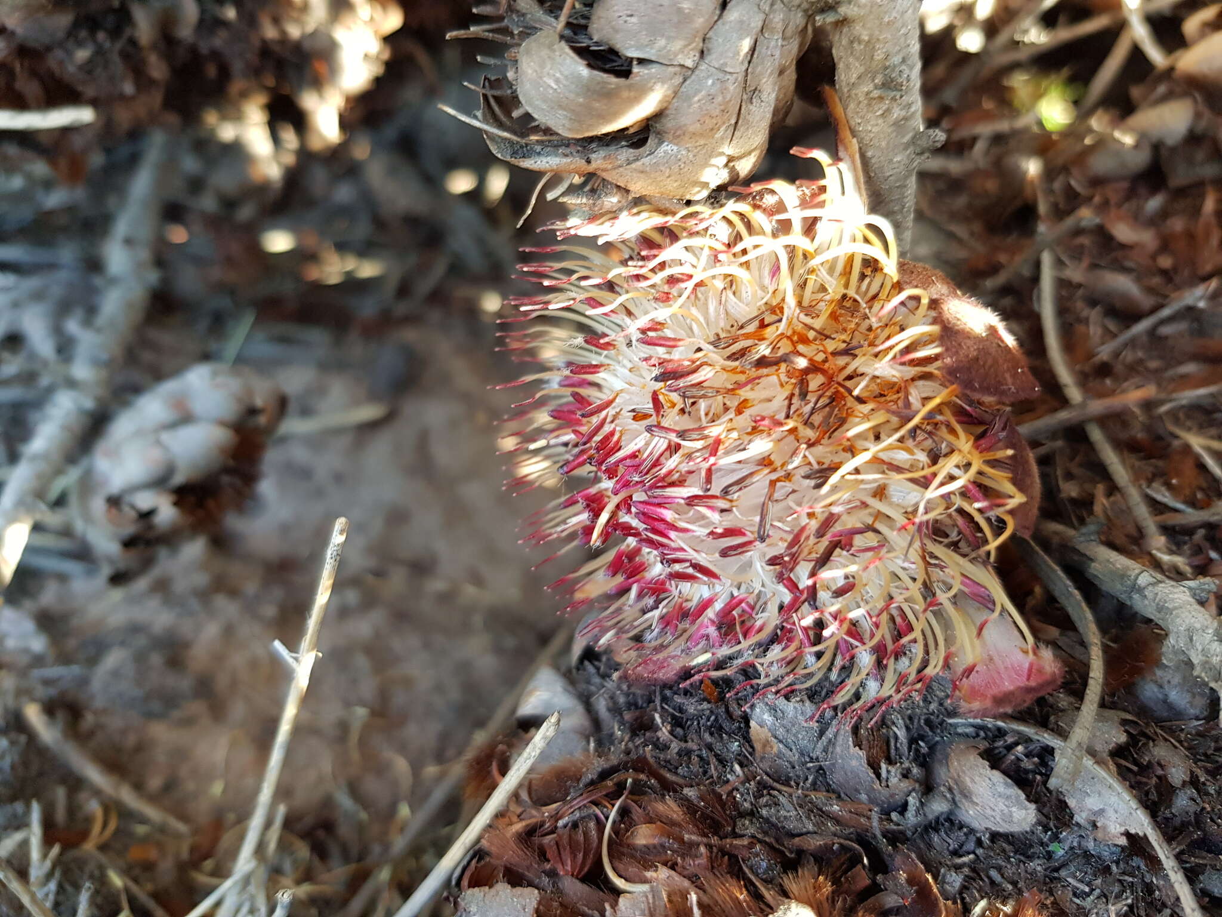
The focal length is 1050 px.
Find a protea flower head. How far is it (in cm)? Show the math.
Pixel: (778, 450)
Endpoints: (558, 230), (1028, 699)
Span in the image = √((1028 - 558)² + (699 - 230)²) = 664 px
Real span ≈ 5.5 cm
Depth = focal length · real span / span in the image = 1050 · 5.5 / 664 = 8.7 cm
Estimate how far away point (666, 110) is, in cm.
8.1
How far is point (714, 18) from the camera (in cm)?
7.9
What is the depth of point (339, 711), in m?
0.112
